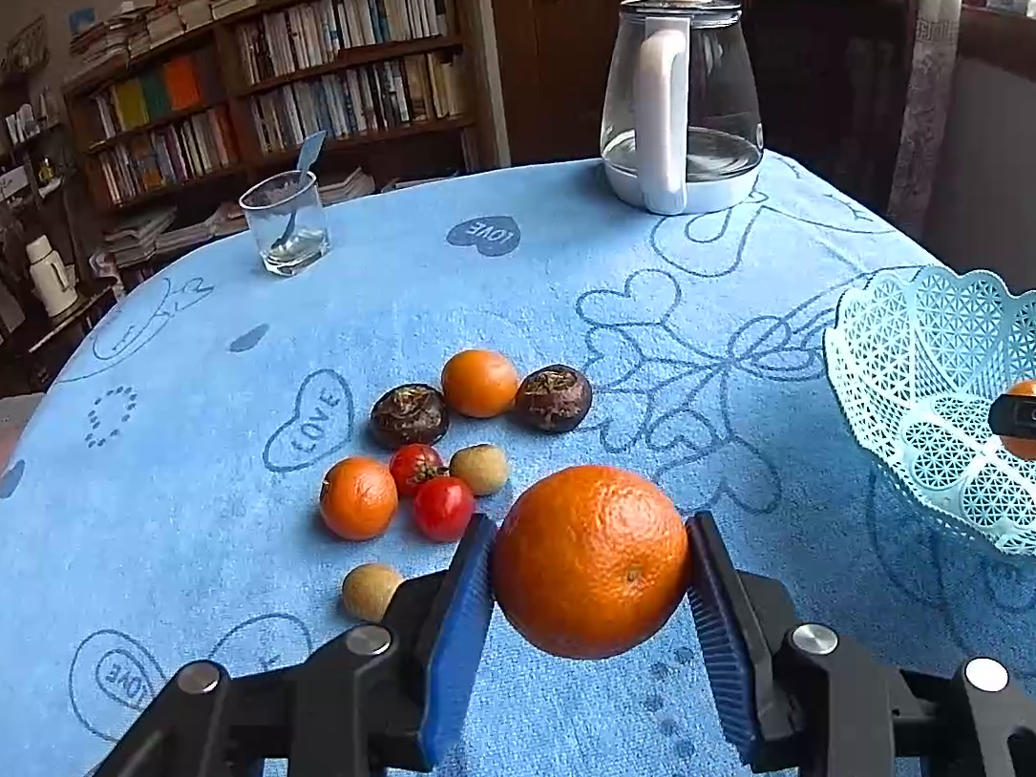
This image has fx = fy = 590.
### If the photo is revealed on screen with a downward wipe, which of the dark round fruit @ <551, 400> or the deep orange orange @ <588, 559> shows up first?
The dark round fruit

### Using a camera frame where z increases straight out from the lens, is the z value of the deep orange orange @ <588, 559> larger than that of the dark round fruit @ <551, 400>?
No

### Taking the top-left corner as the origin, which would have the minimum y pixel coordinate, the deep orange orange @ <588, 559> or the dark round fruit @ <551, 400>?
The dark round fruit

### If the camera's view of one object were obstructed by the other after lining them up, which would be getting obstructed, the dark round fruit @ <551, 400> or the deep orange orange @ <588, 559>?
The dark round fruit

